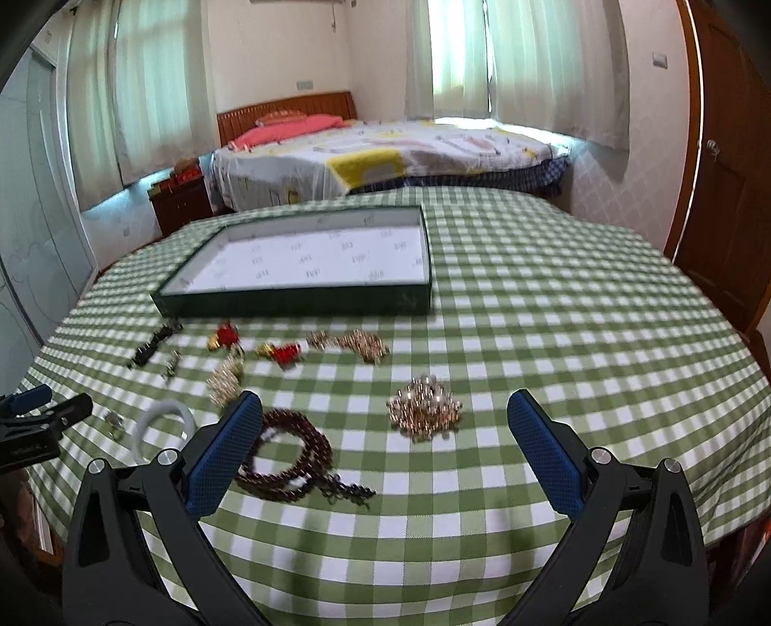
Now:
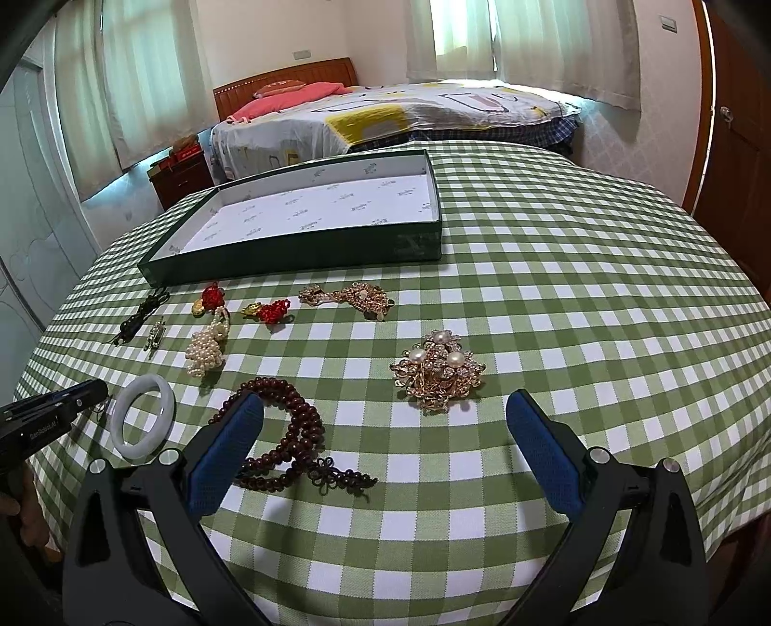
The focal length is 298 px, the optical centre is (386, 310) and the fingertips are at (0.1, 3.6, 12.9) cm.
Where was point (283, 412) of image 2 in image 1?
[297, 438]
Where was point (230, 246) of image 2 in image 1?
[243, 290]
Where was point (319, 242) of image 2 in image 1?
[323, 292]
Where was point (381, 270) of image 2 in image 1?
[378, 320]
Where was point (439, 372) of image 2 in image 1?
[425, 410]
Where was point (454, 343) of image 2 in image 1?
[437, 386]
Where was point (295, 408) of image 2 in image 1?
[308, 435]
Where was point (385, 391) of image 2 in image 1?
[381, 423]
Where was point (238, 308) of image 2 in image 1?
[251, 346]
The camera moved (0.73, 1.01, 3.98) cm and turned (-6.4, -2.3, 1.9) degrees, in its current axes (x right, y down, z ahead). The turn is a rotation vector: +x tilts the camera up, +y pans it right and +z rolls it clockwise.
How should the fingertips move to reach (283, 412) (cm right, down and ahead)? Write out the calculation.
Same point in image 1: (297, 438)
Lens distortion: significant, but it mostly cancels in the depth
Corrected for the turn = (297, 438) rotated by (6.4, 2.3, -1.9) degrees = (317, 402)
Shift in x = 317 - 283 = 34 px
Pixels from centre = 317 - 386 = -69 px
Depth = (focal length * move right - pixels from centre * move ahead) / shift = (298 * 0.73 - (-69) * 3.98) / 34 = (217.54 - (-274.62)) / 34 = 492.16 / 34 = 14.5 cm
Right of the camera ~ -5.4 cm
Down from the camera ~ 5.4 cm
Offset = (right, down, depth) - fingertips = (-5.4, 5.4, 14.5) - (0.1, 3.6, 12.9) = (-5.5, 1.8, 1.6) cm
Is that point where the fingertips would close? no
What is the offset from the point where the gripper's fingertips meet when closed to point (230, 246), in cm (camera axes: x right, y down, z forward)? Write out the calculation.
Same point in image 1: (243, 290)
Lens distortion: too large to triangulate
Depth ~ 22.8 cm
Right of the camera ~ -13.5 cm
Down from the camera ~ -5.6 cm
Offset = (right, down, depth) - fingertips = (-13.5, -5.6, 22.8) - (0.1, 3.6, 12.9) = (-13.6, -9.2, 9.9) cm
Is that point where the fingertips would close? no
